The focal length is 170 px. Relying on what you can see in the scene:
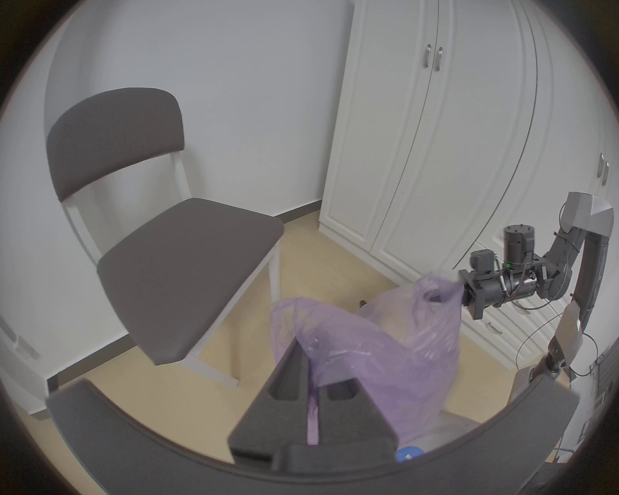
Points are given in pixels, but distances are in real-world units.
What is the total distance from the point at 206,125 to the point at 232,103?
0.145 metres

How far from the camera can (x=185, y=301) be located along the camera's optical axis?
0.737 feet

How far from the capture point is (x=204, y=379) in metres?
0.434

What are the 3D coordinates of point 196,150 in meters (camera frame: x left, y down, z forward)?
(0.456, -0.395, 0.542)

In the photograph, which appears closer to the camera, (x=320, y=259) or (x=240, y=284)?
(x=240, y=284)

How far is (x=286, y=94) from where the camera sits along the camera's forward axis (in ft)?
2.131

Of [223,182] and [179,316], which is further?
[223,182]

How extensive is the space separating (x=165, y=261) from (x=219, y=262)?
0.391 ft

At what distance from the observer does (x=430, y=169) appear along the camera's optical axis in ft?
1.732

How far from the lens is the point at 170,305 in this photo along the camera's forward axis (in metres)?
0.211

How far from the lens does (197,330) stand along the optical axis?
0.201 metres

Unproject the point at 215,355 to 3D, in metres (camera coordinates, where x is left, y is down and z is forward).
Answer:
(0.345, 0.401, 0.508)

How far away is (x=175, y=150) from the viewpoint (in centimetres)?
37.5

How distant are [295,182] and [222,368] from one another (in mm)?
1052

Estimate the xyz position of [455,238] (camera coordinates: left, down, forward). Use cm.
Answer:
(-60.8, -4.1, 55.7)

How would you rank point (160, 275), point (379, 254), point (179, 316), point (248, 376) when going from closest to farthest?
point (179, 316) < point (160, 275) < point (248, 376) < point (379, 254)

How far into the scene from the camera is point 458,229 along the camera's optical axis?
537 millimetres

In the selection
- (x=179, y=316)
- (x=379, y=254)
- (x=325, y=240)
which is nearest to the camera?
(x=179, y=316)

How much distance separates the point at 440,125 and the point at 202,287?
33.63 inches

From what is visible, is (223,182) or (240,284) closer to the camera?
(240,284)

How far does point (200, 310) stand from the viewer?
0.220m

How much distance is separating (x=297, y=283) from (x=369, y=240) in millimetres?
449

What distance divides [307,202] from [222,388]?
1.191m
